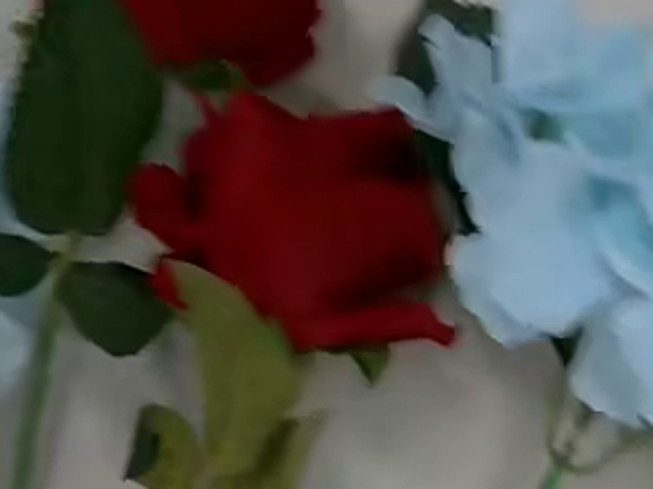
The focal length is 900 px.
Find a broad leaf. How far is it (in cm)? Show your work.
Pixel: (87, 97)
Edge pixels: (43, 232), (119, 4)
Size in pixels = √((119 - 43)² + (232 - 4)²) = 240 px
Actual size ≈ 5.5 cm
Distance from the camera = focal length · actual size / size in pixels = 900 · 5.5 / 240 = 20.6 cm
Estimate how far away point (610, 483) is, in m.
0.249
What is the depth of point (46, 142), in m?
0.199
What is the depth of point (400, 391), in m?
0.264
